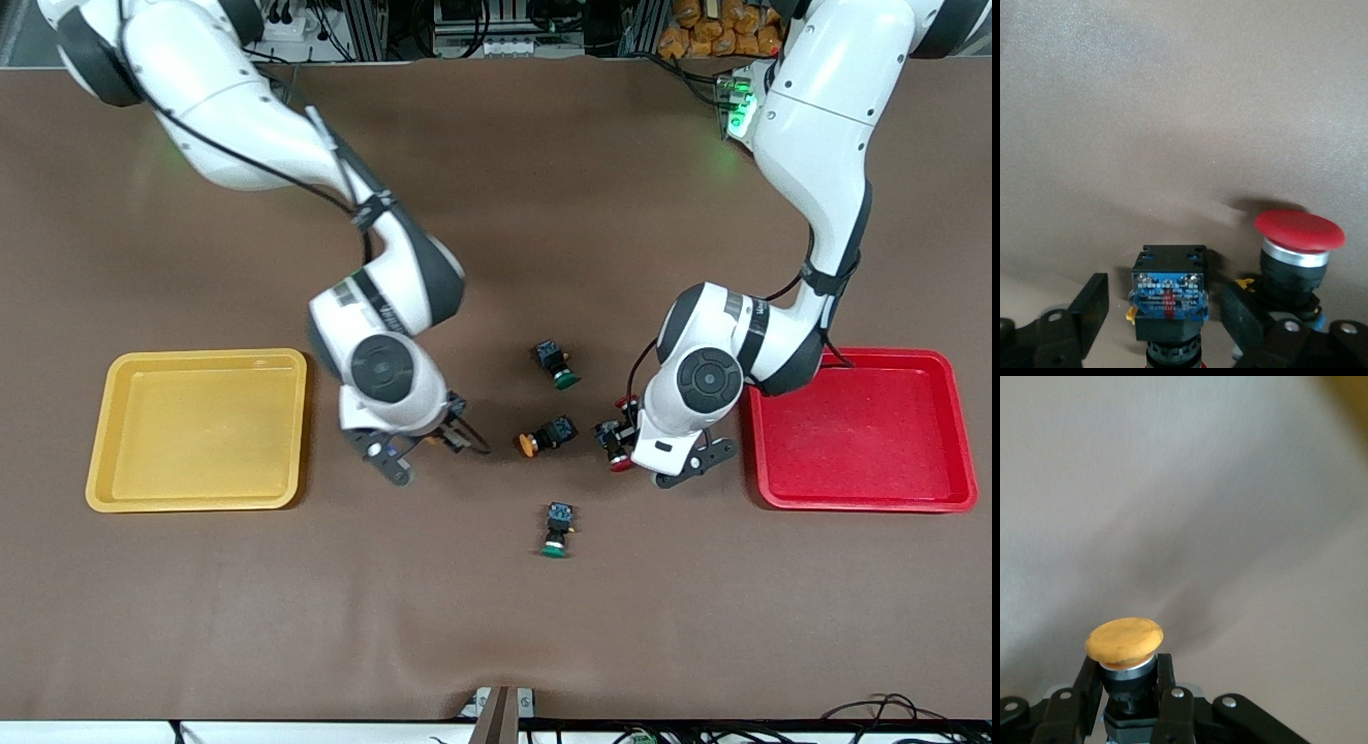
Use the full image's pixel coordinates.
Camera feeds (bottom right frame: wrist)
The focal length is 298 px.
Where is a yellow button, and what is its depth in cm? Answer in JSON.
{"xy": [1124, 643], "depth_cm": 13.8}
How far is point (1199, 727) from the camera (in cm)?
10.5
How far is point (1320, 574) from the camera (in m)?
0.227
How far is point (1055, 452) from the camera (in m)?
0.198
